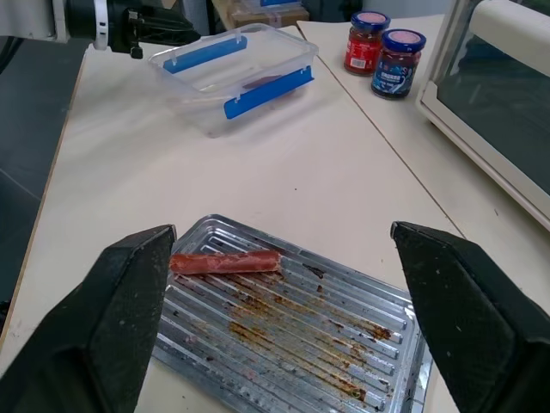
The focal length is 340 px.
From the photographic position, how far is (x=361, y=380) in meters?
0.232

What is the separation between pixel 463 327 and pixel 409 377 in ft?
0.651

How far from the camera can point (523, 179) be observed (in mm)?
319

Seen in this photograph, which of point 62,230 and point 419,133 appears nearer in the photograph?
point 62,230

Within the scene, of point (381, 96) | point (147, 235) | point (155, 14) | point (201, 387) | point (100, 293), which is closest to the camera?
point (100, 293)

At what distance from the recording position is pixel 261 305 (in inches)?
10.59

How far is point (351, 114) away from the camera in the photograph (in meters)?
0.477

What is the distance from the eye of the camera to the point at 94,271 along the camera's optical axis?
6.9cm

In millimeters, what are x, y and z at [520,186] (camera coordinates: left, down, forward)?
(-241, -17, 322)

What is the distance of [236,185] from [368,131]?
0.201m

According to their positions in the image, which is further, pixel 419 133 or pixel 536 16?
pixel 419 133

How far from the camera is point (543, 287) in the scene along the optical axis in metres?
0.289

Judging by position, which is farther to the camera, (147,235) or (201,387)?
(201,387)

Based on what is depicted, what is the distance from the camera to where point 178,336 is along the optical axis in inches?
9.80

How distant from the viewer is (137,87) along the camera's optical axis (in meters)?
0.509

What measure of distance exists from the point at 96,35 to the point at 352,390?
444mm

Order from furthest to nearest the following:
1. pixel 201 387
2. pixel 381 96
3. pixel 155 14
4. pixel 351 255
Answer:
pixel 381 96, pixel 155 14, pixel 351 255, pixel 201 387

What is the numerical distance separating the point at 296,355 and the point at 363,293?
7.6 centimetres

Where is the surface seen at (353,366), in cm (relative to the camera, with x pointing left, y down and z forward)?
(-5.9, 11.5, 23.8)

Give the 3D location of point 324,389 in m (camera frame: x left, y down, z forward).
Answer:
(-0.037, 0.126, 0.228)

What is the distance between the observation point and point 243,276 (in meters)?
0.286

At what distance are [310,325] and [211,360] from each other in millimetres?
77

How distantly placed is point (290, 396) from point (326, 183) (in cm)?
22.0
